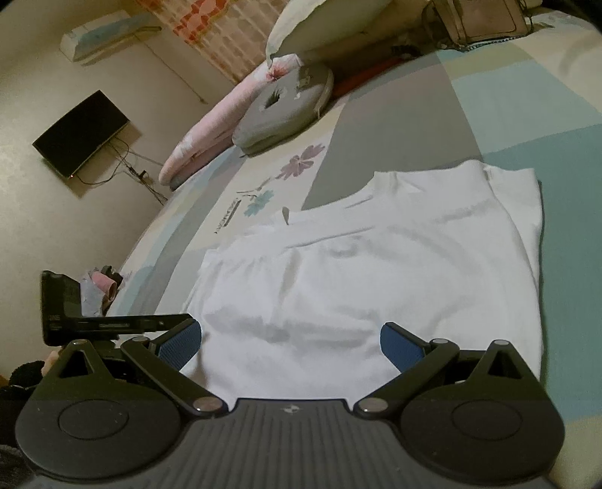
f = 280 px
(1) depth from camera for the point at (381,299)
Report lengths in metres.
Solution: 0.185 metres
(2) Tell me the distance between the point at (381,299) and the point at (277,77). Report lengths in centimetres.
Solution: 83.3 centimetres
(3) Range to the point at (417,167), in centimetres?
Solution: 26.7 centimetres
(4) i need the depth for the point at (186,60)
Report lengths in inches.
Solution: 88.7 inches
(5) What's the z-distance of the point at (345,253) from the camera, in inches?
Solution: 9.4 inches
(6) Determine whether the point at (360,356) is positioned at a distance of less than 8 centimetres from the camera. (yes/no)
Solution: no
